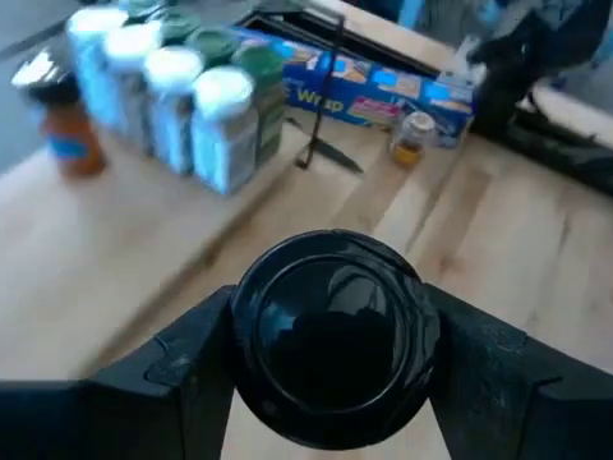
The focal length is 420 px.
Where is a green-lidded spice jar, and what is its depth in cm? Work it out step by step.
Position in the image: (258, 58)
Endpoints: (254, 45), (279, 147)
Size in the image = √((279 - 254)² + (147 - 45)²) = 105 px
True size ≈ 9.2 cm
Distance from the camera = focal length × true size / size in the image = 420 × 9.2 / 105 = 36.8 cm
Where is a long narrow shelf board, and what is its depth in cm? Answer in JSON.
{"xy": [14, 283], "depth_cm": 32.0}
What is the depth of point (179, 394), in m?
0.06
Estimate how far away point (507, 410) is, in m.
0.07
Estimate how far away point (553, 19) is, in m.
0.44
